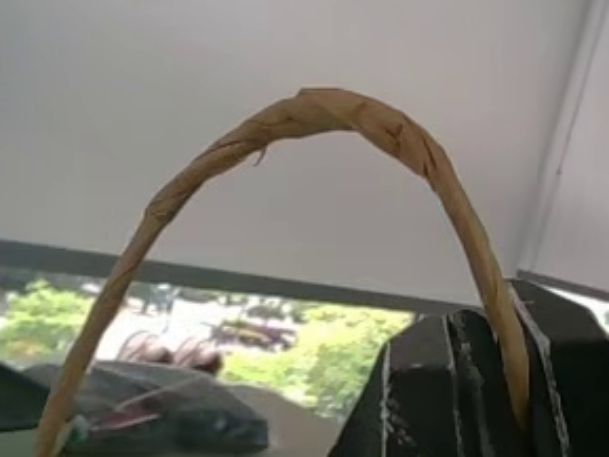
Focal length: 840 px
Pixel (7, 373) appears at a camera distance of 71.4 cm.
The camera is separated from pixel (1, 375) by 70.9 cm.
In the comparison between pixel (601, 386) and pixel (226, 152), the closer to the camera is pixel (601, 386).
